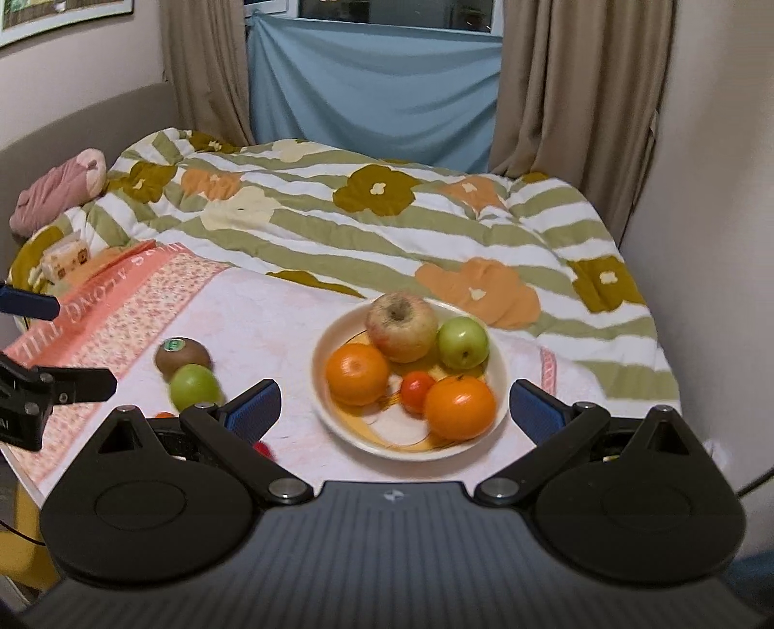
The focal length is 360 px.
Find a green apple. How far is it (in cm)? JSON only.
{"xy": [463, 341], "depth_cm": 35.0}
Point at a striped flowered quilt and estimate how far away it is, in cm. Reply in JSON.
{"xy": [522, 254], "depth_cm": 84.2}
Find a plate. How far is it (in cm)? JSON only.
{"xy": [380, 428], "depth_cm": 31.7}
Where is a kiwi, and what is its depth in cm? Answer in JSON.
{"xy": [178, 352], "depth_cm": 32.3}
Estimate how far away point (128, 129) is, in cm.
110.1
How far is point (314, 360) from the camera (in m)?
0.34
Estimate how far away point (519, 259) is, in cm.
83.4
